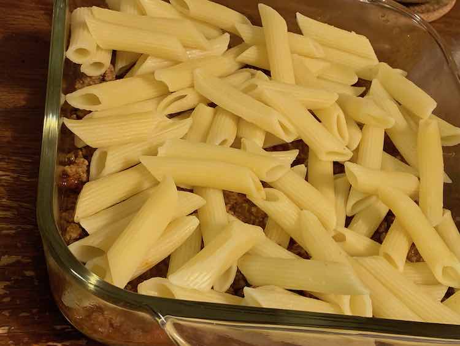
1. Range to the penne noodle at (302, 275)? A rough figure will do.
around 35 centimeters
2. How far do you reckon pixel (139, 28) is from the penne noodle at (302, 275)? A rough figure will do.
around 14 centimeters
3. the depth at pixel (446, 91)? A rough figure will do.
around 46 centimeters
4. how far away is pixel (139, 28) from the camera in this shot
A rough figure will do.
around 41 centimeters
5. distance from camera to pixel (343, 241)? A rough figure will do.
around 38 centimeters
